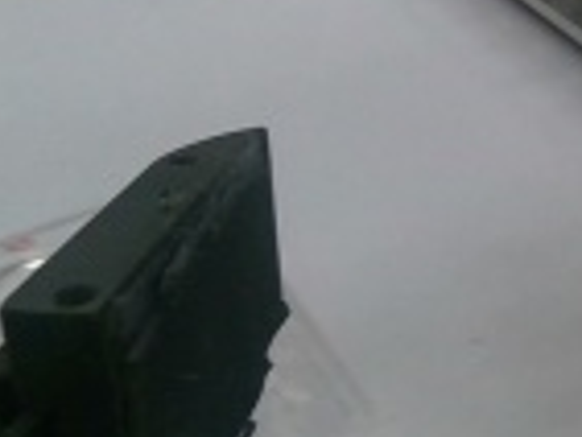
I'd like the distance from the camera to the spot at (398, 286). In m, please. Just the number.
0.28

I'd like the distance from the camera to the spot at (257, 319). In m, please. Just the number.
0.10

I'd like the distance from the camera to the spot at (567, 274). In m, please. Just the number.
0.28

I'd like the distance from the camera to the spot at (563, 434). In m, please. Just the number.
0.24

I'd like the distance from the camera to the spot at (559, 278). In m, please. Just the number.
0.28

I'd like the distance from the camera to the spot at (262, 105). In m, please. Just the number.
0.35

